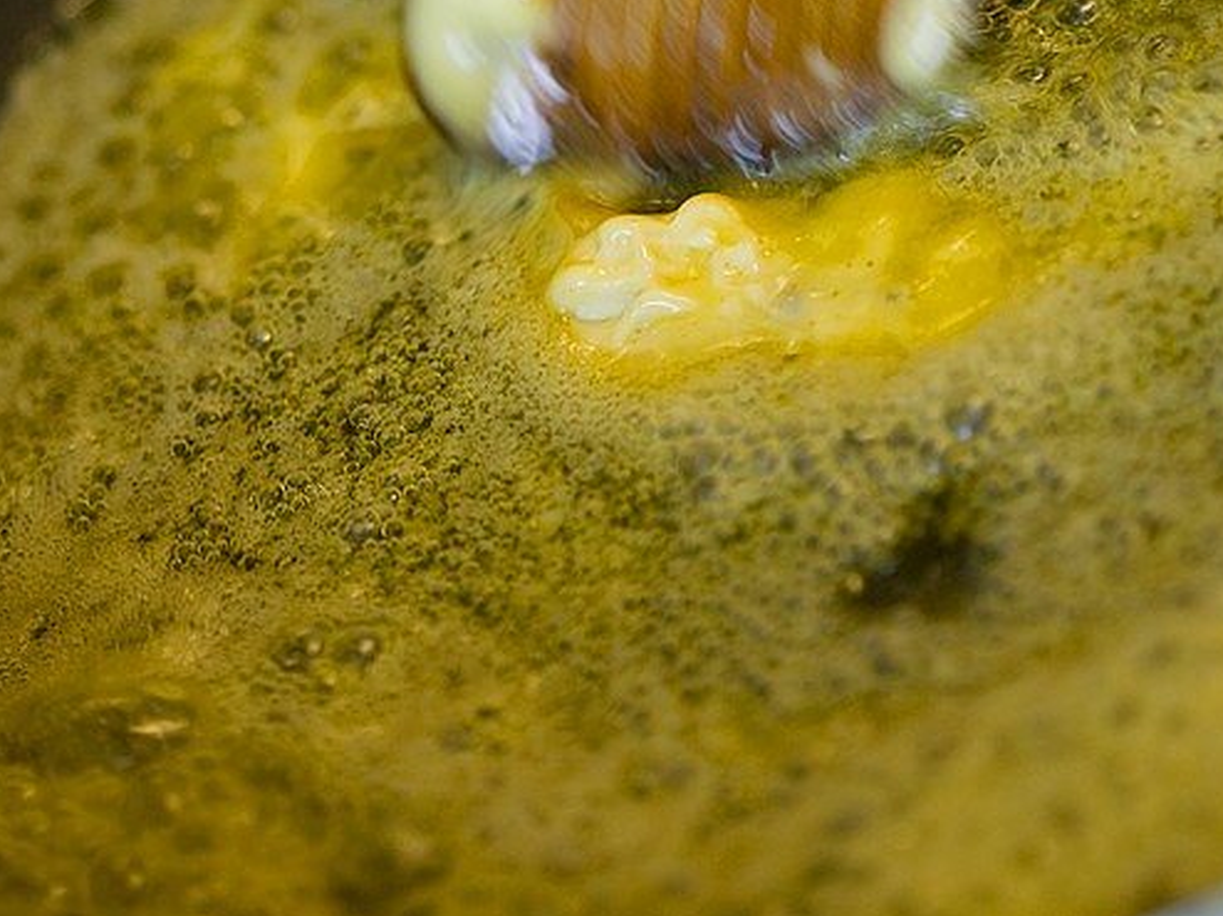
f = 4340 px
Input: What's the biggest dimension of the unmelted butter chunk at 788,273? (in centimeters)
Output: 4.3 centimeters
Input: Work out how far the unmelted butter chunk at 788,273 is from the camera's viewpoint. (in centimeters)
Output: 40.0 centimeters
